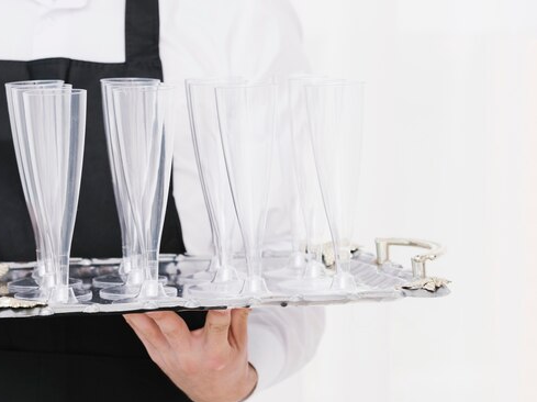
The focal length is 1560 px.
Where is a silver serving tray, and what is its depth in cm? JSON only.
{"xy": [366, 274], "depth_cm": 157.8}
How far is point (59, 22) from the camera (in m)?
1.755
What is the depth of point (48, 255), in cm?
151.6
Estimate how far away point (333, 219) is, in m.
1.538
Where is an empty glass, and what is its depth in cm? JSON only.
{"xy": [145, 175], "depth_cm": 149.4}
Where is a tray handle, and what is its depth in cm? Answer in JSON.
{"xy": [414, 259], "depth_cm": 149.4}
